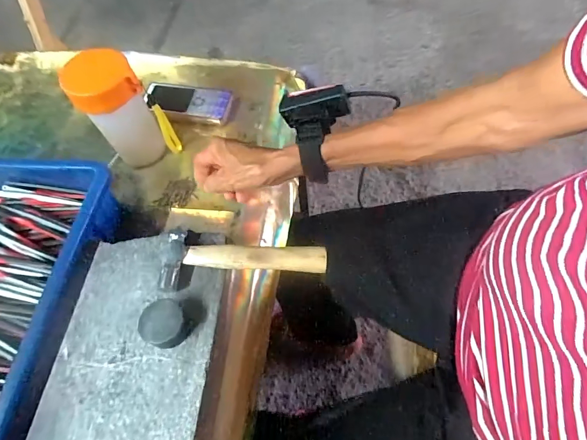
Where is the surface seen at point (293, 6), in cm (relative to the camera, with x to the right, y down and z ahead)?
(-0.1, -80.4, 143.3)

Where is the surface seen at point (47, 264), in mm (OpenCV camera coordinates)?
(-244, 44, 378)

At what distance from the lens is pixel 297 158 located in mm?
382

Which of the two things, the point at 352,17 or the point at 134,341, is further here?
the point at 352,17

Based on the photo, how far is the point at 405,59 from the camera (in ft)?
4.106

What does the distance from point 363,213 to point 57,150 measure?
1.356 feet

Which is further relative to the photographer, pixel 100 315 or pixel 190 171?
pixel 190 171

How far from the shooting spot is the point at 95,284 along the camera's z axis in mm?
360

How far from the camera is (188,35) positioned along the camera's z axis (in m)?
1.447

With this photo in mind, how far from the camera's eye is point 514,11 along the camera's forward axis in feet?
4.079

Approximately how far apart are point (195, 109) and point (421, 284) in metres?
0.373

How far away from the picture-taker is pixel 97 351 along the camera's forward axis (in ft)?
1.076

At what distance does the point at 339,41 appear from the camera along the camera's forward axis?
131.3 cm

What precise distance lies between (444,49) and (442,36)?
0.062m

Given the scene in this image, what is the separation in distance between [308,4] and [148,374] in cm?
147.3

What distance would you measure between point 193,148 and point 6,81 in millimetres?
335

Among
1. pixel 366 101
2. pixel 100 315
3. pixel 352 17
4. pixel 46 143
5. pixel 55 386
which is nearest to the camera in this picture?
pixel 55 386

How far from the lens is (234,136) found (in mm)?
516

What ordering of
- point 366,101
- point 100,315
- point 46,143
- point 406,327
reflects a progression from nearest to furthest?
point 100,315 < point 406,327 < point 46,143 < point 366,101

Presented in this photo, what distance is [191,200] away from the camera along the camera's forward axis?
18.42 inches

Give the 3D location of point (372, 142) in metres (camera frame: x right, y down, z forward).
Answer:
(0.075, -0.073, 0.359)

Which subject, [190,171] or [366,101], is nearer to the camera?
[190,171]

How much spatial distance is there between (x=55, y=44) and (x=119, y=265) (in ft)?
2.885
